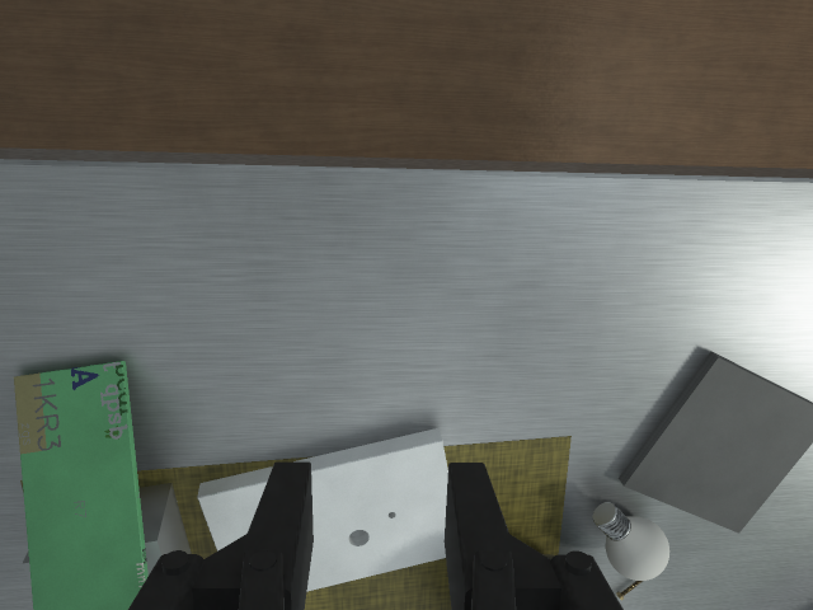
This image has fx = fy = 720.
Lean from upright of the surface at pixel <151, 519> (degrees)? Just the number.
0

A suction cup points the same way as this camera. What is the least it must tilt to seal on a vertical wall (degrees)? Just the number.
65

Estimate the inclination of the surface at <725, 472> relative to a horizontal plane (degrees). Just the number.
0

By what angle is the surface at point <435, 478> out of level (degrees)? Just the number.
0

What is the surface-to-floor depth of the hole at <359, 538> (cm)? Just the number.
0.8

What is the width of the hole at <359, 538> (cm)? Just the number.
1.2

